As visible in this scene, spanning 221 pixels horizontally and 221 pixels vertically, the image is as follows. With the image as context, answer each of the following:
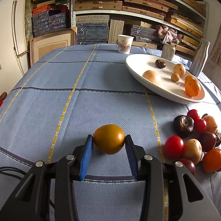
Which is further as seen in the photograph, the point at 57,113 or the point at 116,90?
the point at 116,90

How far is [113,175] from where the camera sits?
0.358 feet

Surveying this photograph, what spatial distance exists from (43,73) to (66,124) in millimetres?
213

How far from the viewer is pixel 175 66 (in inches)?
11.49

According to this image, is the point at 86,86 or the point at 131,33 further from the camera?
the point at 131,33

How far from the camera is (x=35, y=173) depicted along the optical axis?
50mm

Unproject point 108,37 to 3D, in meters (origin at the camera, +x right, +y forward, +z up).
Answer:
(-0.016, 1.060, 0.894)

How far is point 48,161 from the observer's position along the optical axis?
11.1cm

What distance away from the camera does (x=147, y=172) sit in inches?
2.54

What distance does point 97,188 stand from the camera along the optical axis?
96mm

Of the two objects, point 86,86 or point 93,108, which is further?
point 86,86

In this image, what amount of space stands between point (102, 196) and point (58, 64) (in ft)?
1.238

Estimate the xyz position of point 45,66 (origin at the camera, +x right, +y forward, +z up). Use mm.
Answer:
(-221, 287, 152)

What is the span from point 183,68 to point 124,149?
334 millimetres

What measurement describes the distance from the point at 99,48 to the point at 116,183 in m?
0.515

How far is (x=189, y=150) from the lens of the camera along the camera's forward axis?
4.07 inches

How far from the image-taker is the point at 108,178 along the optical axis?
0.107 metres
